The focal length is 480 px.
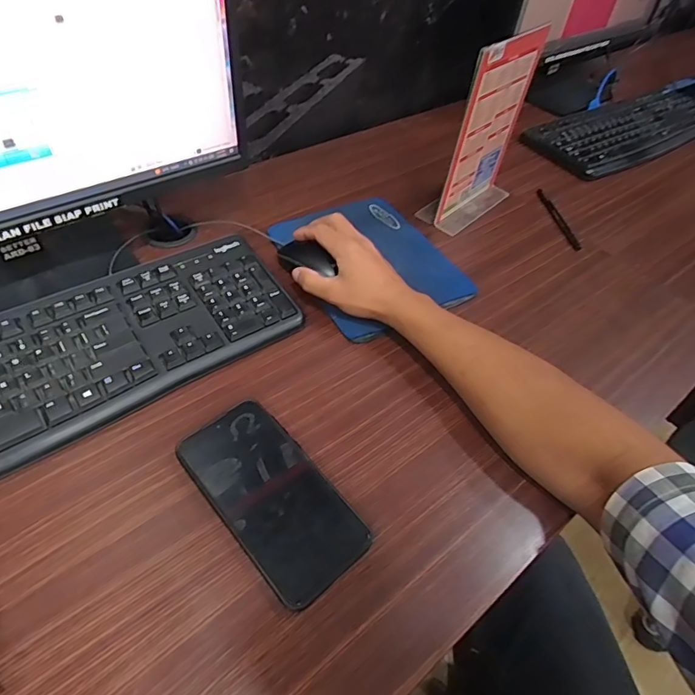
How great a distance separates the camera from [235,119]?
516 millimetres

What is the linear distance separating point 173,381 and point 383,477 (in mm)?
209

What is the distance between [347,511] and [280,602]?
0.256 ft

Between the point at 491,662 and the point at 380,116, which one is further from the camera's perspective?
the point at 380,116

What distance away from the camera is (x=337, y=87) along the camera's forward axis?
751mm

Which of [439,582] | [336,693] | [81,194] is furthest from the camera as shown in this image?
[81,194]

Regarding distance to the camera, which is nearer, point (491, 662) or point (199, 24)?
point (199, 24)

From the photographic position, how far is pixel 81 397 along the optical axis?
0.405 m

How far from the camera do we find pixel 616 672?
538mm

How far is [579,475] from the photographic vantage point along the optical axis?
36.8 centimetres

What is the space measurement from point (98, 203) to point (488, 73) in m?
0.427

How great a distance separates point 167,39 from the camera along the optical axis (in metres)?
0.433

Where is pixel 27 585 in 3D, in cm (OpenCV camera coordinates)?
(-22.1, 16.4, 33.0)

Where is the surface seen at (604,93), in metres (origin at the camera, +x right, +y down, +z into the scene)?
(0.517, -0.511, 0.962)

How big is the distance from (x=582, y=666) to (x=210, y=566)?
452mm

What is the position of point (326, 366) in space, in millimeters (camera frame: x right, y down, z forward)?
(-21, 19, 478)

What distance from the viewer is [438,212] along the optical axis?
626 millimetres

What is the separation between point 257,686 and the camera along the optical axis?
0.304m

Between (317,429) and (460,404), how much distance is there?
137 millimetres

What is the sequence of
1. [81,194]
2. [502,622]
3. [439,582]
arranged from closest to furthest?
[439,582] → [81,194] → [502,622]

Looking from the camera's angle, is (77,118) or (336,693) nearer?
(336,693)

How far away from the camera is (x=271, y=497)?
0.368 metres

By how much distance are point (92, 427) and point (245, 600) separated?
195mm
